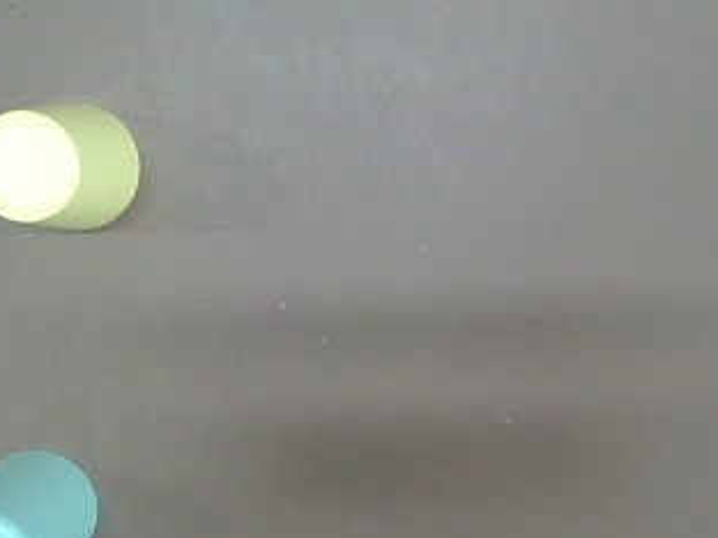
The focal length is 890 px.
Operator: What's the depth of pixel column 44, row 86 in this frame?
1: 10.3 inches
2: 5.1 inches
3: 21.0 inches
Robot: 3: 21.0 inches
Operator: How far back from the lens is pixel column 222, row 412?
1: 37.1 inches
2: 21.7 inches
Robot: 2: 21.7 inches
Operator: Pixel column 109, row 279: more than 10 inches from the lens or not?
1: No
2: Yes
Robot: 2: Yes
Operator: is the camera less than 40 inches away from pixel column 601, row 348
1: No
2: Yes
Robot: 2: Yes
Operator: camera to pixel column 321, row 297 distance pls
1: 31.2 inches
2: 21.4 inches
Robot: 2: 21.4 inches
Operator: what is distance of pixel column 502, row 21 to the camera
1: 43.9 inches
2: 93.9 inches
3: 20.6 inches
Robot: 3: 20.6 inches
